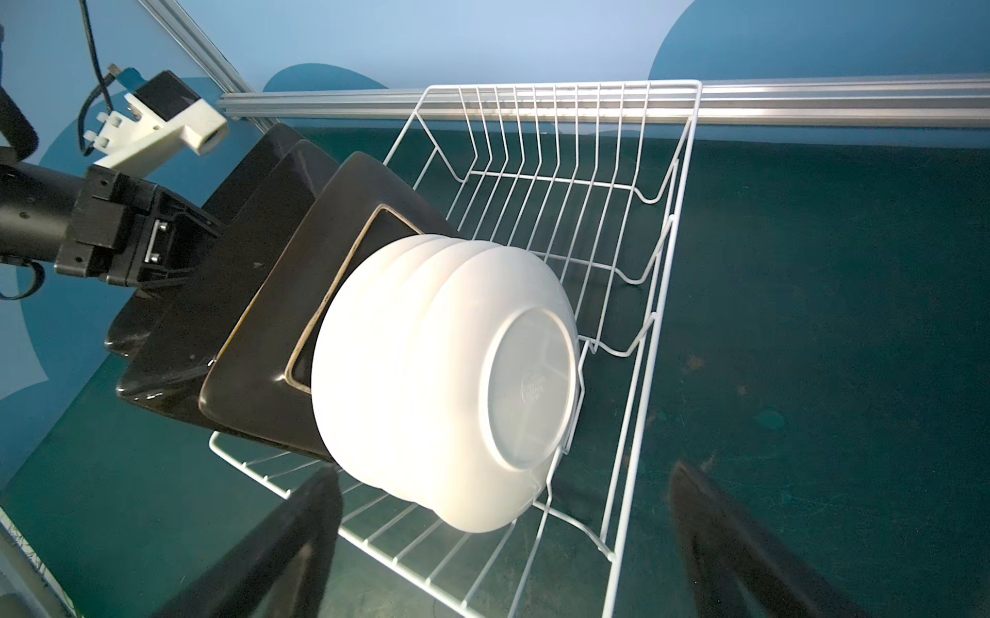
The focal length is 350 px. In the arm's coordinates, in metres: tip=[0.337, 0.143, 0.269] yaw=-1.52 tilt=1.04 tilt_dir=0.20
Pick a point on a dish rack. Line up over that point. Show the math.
Dish rack: at (507, 194)
Where the gripper would land: (567, 500)
Gap right in the picture ≈ -0.044 m
Gap up in the picture ≈ 0.346 m
Picture right, in the arm's axes = (cos(yaw), sin(yaw)) = (cos(-1.52), sin(-1.52)) = (0.051, -0.999)
Picture up, in the arm's axes = (-sin(yaw), cos(yaw)) = (0.999, 0.051)
Move = gap right * picture right + gap up * picture up = -0.044 * (0.051, -0.999) + 0.346 * (0.999, 0.051) = (0.343, 0.062) m
New position = tip + move = (0.337, 0.143) + (0.343, 0.062) = (0.680, 0.205) m
Distance to move = sqrt(0.343^2 + 0.062^2) = 0.349 m
Already lined up (within 0.02 m)? 0.349 >= 0.02, so no
